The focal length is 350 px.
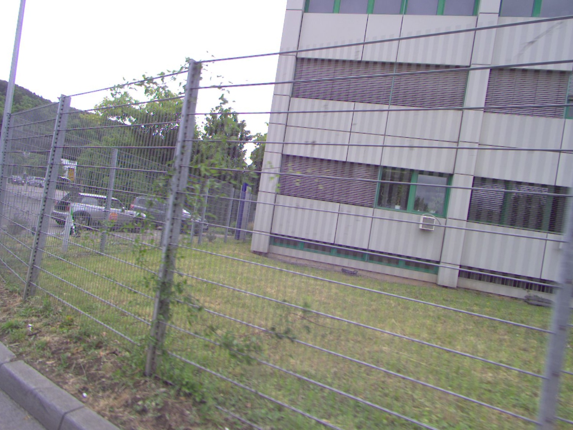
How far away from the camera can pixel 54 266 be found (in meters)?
6.32

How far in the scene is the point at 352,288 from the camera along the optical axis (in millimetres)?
8582

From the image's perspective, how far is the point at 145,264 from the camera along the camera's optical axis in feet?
24.5

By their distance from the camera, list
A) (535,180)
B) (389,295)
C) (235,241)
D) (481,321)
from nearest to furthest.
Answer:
(481,321), (389,295), (535,180), (235,241)

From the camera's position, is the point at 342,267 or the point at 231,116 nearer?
the point at 231,116

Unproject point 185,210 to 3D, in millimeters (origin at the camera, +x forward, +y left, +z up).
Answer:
(2731, 782, 36)

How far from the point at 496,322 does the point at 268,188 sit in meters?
9.96

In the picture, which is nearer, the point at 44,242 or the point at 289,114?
the point at 289,114

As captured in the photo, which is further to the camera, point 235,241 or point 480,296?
point 235,241

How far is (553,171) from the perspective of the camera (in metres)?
12.9

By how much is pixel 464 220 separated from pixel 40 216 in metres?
13.2

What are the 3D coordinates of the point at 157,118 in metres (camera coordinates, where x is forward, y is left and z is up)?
(3.06, 1.11, 0.80)

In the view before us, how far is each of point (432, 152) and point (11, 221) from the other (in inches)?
231

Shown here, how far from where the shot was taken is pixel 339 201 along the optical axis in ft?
48.2

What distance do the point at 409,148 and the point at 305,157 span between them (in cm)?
1308

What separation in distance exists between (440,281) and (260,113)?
12.8m

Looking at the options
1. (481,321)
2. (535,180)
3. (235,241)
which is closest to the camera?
(481,321)

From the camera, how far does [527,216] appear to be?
525 inches

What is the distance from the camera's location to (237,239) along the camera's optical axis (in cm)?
1724

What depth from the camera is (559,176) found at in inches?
504

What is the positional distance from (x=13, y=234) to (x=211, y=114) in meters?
4.20

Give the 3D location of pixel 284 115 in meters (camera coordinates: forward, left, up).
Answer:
(2.36, 0.01, 0.64)

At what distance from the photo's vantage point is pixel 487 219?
13.4m
